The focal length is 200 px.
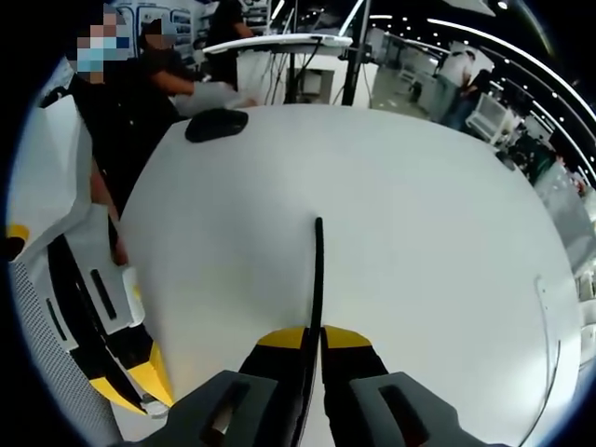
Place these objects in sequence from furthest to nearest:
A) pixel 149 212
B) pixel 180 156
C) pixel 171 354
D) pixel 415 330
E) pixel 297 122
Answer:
pixel 297 122, pixel 180 156, pixel 149 212, pixel 415 330, pixel 171 354

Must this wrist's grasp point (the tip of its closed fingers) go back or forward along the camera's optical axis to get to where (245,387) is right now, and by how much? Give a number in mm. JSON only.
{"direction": "back", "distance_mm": 81}

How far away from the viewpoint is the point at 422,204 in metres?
0.202

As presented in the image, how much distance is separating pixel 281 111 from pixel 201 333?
34.6 centimetres

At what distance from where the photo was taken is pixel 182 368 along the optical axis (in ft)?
0.309

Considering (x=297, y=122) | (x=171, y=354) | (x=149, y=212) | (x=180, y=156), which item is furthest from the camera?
(x=297, y=122)

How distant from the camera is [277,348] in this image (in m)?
0.076

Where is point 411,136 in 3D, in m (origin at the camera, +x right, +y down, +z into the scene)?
(0.197, -0.180, 0.305)

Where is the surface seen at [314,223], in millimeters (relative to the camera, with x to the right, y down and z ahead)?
(6, -7, 173)

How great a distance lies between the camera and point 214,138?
0.238m

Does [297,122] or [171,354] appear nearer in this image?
[171,354]

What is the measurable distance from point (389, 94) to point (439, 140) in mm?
3668

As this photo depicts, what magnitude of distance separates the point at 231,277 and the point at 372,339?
11.4 cm

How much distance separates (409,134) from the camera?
0.309 m

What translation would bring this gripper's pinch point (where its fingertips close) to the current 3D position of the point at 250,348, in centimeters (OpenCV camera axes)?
(-4.2, 1.7, -1.4)

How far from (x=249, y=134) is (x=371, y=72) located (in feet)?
5.445

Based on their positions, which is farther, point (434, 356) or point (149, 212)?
point (149, 212)

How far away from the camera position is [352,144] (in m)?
0.254

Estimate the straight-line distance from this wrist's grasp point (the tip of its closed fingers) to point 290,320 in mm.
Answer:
16

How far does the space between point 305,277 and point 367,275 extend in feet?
0.161

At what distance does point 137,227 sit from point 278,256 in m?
0.161

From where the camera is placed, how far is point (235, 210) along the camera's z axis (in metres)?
0.174

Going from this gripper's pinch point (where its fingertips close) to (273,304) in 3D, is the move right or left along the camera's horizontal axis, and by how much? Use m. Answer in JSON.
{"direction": "left", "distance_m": 0.028}

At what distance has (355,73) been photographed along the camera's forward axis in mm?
380

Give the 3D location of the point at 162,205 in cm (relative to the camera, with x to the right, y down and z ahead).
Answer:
(-15.6, -2.8, 17.1)

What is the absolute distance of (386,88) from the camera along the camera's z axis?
2946 millimetres

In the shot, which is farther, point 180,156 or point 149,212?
point 180,156
